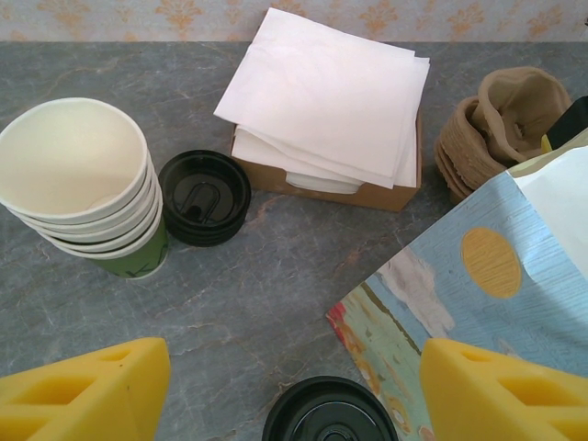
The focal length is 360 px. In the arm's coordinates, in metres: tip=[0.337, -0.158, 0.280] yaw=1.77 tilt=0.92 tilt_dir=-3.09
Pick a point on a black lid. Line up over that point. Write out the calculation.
Black lid: at (322, 408)
Going straight down, the gripper lands at: (245, 385)
Offset right in the picture ≈ 0.042 m
Offset up in the picture ≈ -0.017 m
Picture right, in the arm's axes = (cos(yaw), sin(yaw)) = (cos(1.77), sin(1.77)) = (-0.198, 0.980)
Picture up, in the arm's axes = (-sin(yaw), cos(yaw)) = (-0.980, -0.198)
Move = offset right × picture right + offset up × picture up = 0.042 × (-0.198, 0.980) + (-0.017) × (-0.980, -0.198) = (0.008, 0.045) m
Target = tip + move = (0.337, -0.158) + (0.008, 0.045) = (0.345, -0.113) m
Distance to move = √(0.008² + 0.045²) = 0.046 m
Lined up before moving (within 0.02 m)? 0.046 ≥ 0.02, so no
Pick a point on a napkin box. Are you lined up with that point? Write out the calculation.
Napkin box: at (266, 178)
Going straight down, the gripper lands at: (245, 385)
Offset right in the picture ≈ 0.012 m
Offset up in the picture ≈ 0.206 m
Picture right, in the arm's axes = (cos(yaw), sin(yaw)) = (cos(1.77), sin(1.77)) = (-0.198, 0.980)
Picture up, in the arm's axes = (-sin(yaw), cos(yaw)) = (-0.980, -0.198)
Move = offset right × picture right + offset up × picture up = 0.012 × (-0.198, 0.980) + 0.206 × (-0.980, -0.198) = (-0.204, -0.029) m
Target = tip + move = (0.337, -0.158) + (-0.204, -0.029) = (0.133, -0.187) m
Distance to move = √((-0.204)² + (-0.029)²) = 0.206 m
Lined up (within 0.02 m)? 0.206 ≥ 0.02, so no
